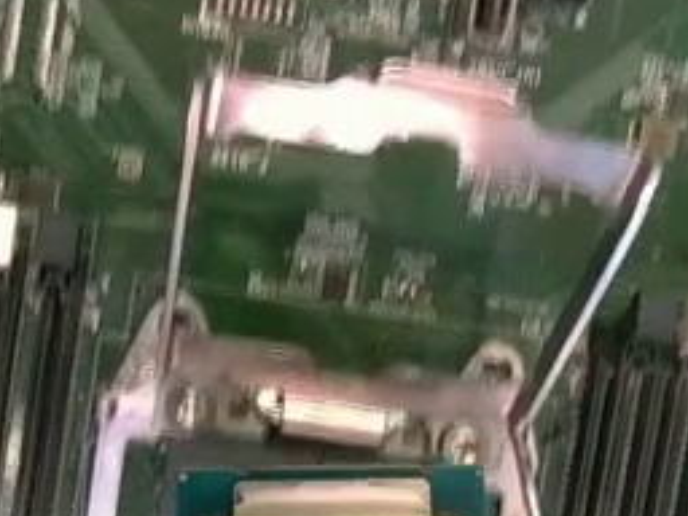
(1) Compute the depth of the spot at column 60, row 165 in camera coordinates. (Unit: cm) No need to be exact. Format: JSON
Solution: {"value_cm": 18}
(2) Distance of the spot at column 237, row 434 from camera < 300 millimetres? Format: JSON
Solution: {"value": true}
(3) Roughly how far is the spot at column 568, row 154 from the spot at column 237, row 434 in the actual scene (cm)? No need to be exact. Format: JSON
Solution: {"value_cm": 7}
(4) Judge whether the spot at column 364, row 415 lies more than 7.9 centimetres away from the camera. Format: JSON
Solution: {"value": true}
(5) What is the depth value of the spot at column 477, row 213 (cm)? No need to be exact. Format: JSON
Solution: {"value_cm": 19}
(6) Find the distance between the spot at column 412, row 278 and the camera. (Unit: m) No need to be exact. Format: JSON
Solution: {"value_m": 0.18}
